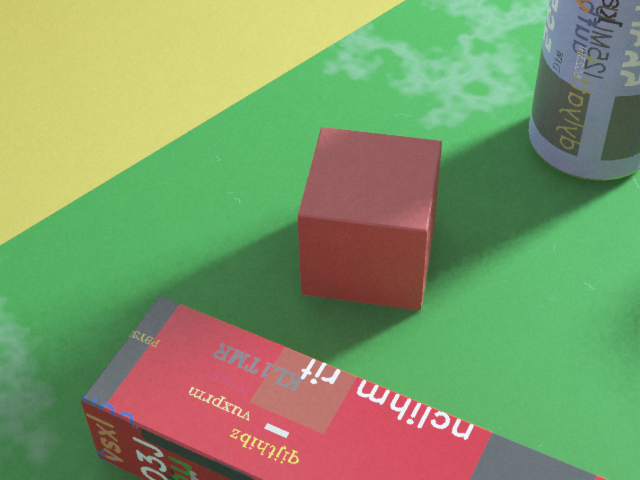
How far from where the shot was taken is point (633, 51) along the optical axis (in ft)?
1.40

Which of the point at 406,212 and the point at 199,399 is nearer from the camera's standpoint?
the point at 199,399

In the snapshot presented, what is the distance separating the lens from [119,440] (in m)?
0.38

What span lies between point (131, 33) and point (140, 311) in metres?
1.34

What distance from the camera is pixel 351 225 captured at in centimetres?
41.2

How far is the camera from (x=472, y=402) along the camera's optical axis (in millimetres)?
415

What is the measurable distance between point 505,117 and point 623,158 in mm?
61

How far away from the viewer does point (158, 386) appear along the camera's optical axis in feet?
1.23

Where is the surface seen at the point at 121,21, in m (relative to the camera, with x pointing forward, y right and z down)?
(1.745, -0.297, -0.327)

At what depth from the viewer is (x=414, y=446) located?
36.0cm

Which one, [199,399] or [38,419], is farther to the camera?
[38,419]

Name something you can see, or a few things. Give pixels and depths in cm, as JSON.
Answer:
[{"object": "cube", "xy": [369, 217], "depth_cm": 41.1}]

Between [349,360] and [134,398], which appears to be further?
[349,360]

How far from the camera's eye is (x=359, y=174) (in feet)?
1.40

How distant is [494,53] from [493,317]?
0.15 metres

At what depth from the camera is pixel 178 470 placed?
0.38 m

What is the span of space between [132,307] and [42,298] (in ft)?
0.12

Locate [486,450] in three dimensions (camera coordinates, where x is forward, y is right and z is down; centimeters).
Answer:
(35.9, 5.1, 6.5)
